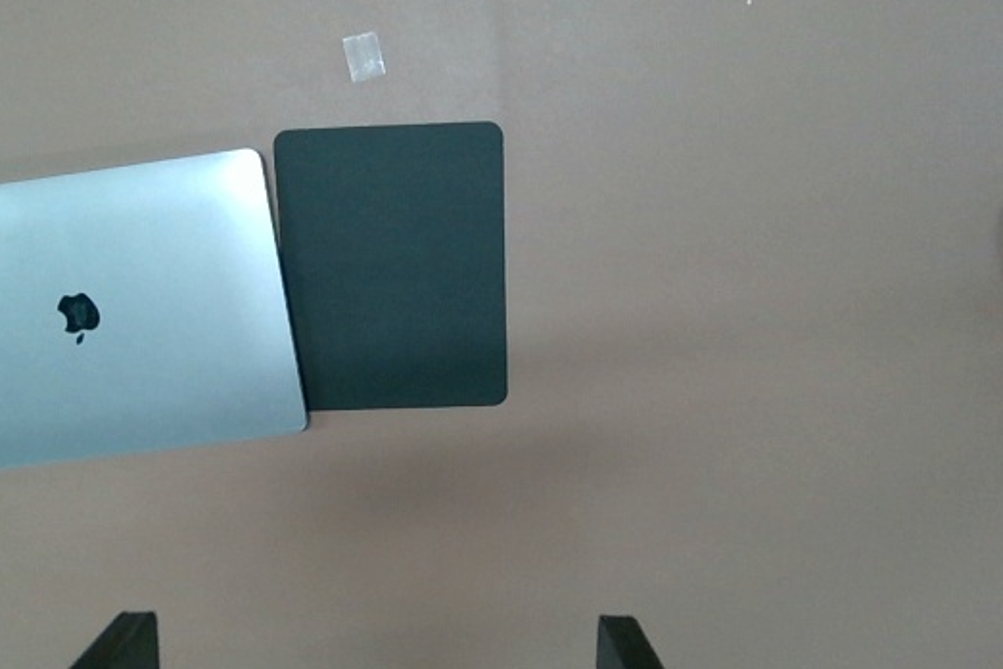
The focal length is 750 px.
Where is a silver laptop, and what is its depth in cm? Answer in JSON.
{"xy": [98, 313], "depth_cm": 54.2}
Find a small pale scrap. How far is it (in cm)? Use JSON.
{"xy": [363, 46], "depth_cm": 51.0}
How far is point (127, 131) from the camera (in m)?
0.526
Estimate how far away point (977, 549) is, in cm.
58.2
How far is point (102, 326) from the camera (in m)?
0.545
